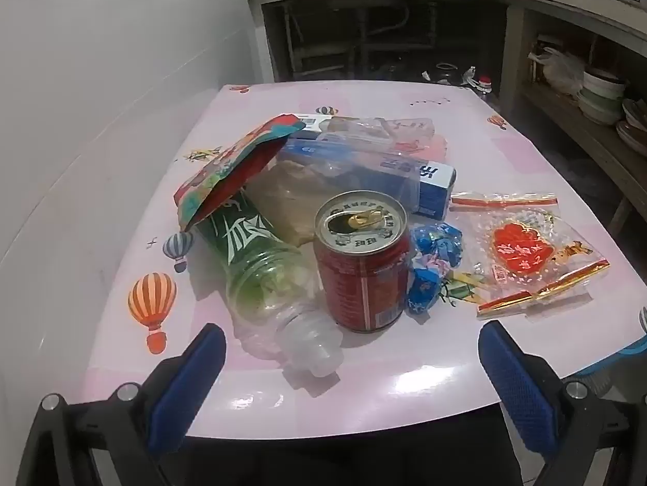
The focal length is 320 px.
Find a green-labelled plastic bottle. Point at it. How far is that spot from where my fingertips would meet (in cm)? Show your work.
Where the fingertips would meet: pixel (352, 322), depth ~ 13.1 cm
Green-labelled plastic bottle: pixel (259, 267), depth ~ 20.2 cm
Ahead = object depth - fingertip depth = 20.2 - 13.1 = 7.1 cm
Right of the fingertips ~ -6.1 cm
Down from the fingertips ~ -1.7 cm
Total distance = sqrt(ahead**2 + right**2 + down**2) = sqrt(7.1**2 + (-6.1)**2 + (-1.7)**2) = 9.5 cm
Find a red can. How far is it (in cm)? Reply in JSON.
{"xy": [365, 267], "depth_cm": 17.5}
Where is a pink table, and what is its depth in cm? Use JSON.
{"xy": [403, 386], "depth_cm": 19.7}
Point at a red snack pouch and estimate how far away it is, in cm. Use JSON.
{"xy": [233, 169], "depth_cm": 21.4}
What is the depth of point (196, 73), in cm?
55.4
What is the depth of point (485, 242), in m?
0.277
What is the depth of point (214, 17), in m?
0.610
